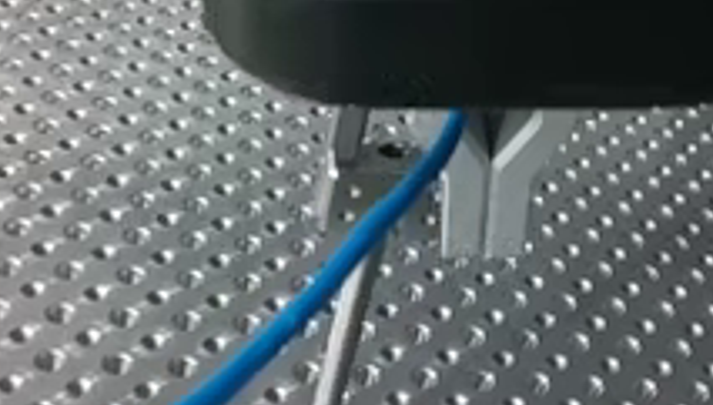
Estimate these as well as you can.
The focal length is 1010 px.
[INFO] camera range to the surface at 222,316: 35 centimeters
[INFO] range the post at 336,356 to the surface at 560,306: 14 centimeters
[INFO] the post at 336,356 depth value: 27 centimeters
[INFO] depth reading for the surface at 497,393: 34 centimeters
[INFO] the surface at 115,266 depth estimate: 36 centimeters
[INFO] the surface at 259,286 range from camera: 36 centimeters
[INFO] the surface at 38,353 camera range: 32 centimeters
